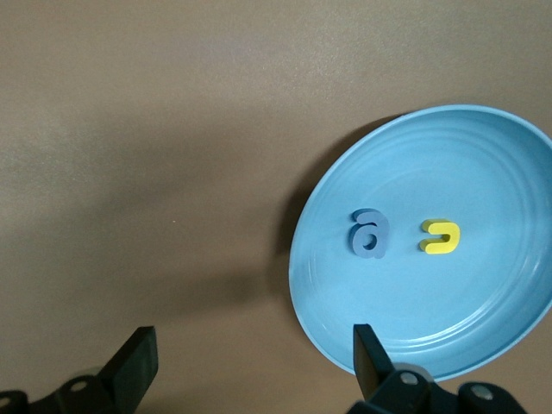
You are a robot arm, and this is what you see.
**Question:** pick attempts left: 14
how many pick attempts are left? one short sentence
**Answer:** There are 14 pick attempts left.

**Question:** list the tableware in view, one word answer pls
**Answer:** Plate

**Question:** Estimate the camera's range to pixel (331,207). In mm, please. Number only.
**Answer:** 217

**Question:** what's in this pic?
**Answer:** A wrist-camera view of two small character-shaped pieces lying on something round and blue, with gripper fingers at the bottom edge.

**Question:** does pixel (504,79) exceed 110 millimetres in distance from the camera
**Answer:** yes

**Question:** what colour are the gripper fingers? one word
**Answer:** Black

